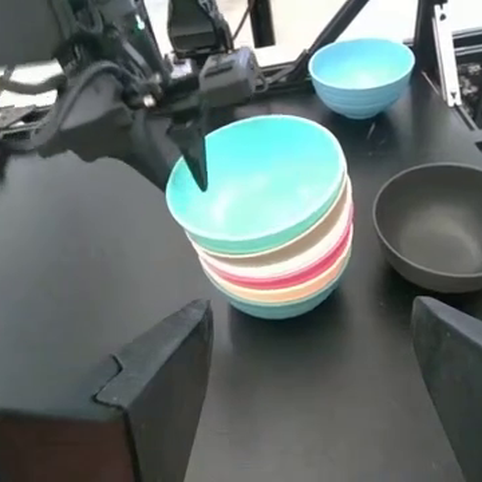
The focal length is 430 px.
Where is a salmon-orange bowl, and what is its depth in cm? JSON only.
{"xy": [276, 267], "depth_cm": 35.4}
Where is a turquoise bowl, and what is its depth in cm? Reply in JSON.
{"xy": [276, 161], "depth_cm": 41.7}
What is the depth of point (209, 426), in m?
0.40
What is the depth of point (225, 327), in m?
0.46
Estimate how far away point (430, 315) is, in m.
0.10
